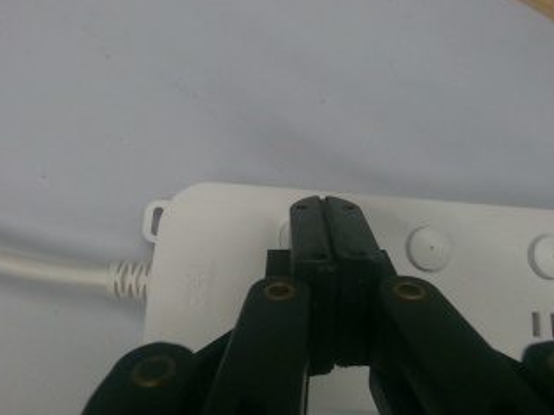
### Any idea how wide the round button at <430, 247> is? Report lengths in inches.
0.6 in.

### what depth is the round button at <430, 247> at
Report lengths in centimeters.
12.8 cm.

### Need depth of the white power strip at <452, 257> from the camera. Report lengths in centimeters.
12.8 cm.

